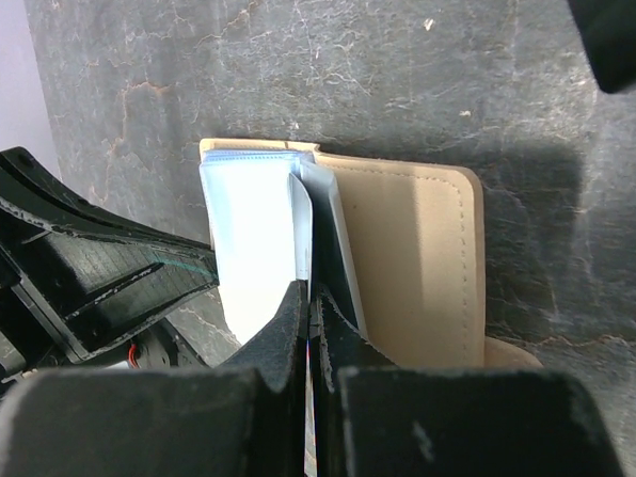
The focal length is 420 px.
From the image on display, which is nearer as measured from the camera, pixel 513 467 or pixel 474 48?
pixel 513 467

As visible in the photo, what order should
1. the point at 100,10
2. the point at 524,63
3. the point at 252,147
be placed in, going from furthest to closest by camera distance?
the point at 100,10 > the point at 252,147 > the point at 524,63

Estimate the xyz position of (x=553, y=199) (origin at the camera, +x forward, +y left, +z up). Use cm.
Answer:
(9.9, -5.6, 0.9)

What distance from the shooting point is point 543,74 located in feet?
0.310

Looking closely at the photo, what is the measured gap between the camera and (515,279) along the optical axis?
0.111 metres

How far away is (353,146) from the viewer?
142 millimetres

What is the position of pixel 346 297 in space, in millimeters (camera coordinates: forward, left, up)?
(138, -9, -19)

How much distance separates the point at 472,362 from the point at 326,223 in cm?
6.3

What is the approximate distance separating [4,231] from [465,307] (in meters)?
0.188

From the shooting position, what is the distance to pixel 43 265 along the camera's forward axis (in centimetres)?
18.9

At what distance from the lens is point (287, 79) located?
0.159 meters

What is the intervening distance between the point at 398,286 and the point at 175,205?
0.595ft

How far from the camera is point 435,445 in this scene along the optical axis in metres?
0.030

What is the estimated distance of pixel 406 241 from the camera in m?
0.130

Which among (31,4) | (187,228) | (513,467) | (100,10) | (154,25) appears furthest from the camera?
(31,4)

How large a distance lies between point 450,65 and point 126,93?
9.78 inches

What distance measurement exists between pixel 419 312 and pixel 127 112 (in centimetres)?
25.7

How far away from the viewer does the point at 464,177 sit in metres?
0.108

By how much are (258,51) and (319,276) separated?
0.307 ft

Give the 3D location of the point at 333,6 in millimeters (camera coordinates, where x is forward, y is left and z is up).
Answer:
(135, -5, 75)

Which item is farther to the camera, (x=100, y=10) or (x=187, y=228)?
(x=100, y=10)

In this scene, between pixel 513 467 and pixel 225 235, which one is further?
pixel 225 235

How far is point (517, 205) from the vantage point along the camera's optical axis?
106 mm
